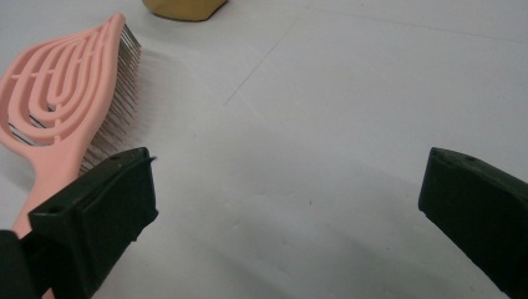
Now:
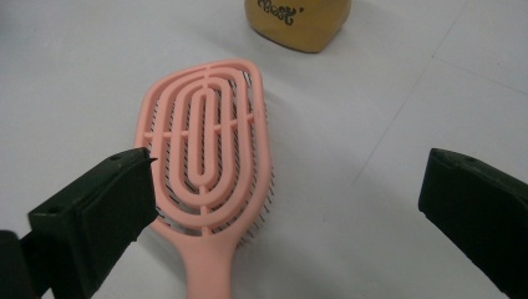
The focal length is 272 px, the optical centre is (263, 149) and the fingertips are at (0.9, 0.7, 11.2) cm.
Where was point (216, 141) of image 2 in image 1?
[77, 71]
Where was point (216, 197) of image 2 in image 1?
[68, 109]
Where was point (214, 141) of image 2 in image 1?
[74, 71]
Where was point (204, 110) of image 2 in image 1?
[71, 54]
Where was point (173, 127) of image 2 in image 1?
[40, 69]
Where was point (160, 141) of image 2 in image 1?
[25, 79]
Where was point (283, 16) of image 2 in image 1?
out of view
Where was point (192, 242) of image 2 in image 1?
[43, 150]
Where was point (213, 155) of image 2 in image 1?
[70, 79]
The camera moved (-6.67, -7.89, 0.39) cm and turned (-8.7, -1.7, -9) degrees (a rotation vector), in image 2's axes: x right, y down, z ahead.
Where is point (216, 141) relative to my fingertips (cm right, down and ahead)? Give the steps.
In image 1: (77, 71)
Lens distortion: small
With the camera's turn undone = (77, 71) rotated by (8.7, 1.7, 9) degrees = (95, -4)
Shift in y = -4 - 141 = -145 px
Pixels from centre = -4 - 149 = -153 px
Depth = (focal length * move down - pixels from centre * move ahead) / shift = (272 * (-7.89) - (-153) * 0.39) / (-145) = (-2146.08 - (-59.67)) / (-145) = -2086.41 / (-145) = 14.4 cm
Right of the camera = (x - centre x) * depth / focal length = (216 - 263) * 14.4 / 272 = -2.5 cm
Down from the camera = (y - centre y) * depth / focal length = (141 - 149) * 14.4 / 272 = -0.4 cm
From the fingertips = (right, down, depth) - fingertips = (-2.5, -0.4, 14.4) - (0.9, 0.7, 11.2) = (-3.4, -1.1, 3.2) cm
Would the fingertips close on that exact spot? no
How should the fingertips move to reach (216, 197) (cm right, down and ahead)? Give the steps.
In image 1: (68, 109)
Lens distortion: small
With the camera's turn undone = (68, 109) rotated by (8.7, 1.7, 9) degrees = (84, 36)
Shift in y = 36 - 197 = -161 px
Pixels from centre = 36 - 149 = -113 px
Depth = (focal length * move down - pixels from centre * move ahead) / shift = (272 * (-7.89) - (-113) * 0.39) / (-161) = (-2146.08 - (-44.07)) / (-161) = -2102.01 / (-161) = 13.1 cm
Right of the camera = (x - centre x) * depth / focal length = (216 - 263) * 13.1 / 272 = -2.3 cm
Down from the camera = (y - centre y) * depth / focal length = (197 - 149) * 13.1 / 272 = 2.3 cm
From the fingertips = (right, down, depth) - fingertips = (-2.3, 2.3, 13.1) - (0.9, 0.7, 11.2) = (-3.2, 1.6, 1.9) cm
Would the fingertips close on that exact spot? no
